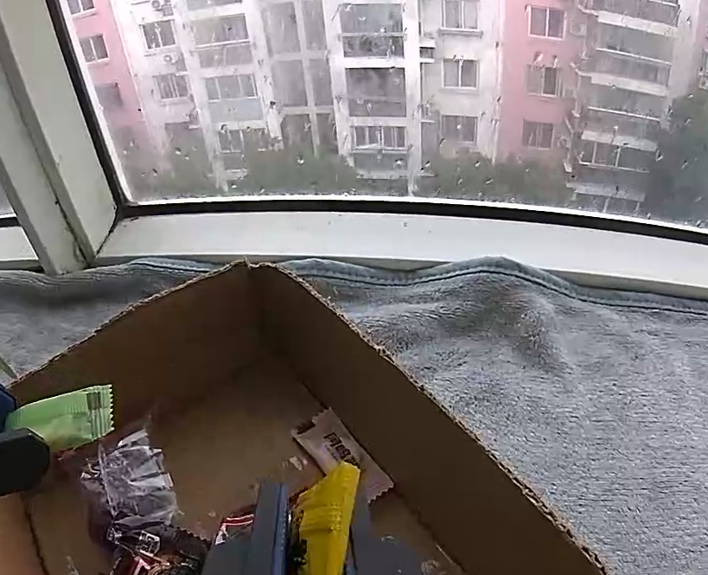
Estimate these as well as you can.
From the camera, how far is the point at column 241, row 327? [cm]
25.4 centimetres
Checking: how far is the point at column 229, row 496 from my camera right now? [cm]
21.3 centimetres
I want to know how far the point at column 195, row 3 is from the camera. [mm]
263 millimetres
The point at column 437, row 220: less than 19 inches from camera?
yes
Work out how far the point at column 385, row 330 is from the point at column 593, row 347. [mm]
117 millimetres
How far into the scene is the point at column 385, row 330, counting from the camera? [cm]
28.7 centimetres
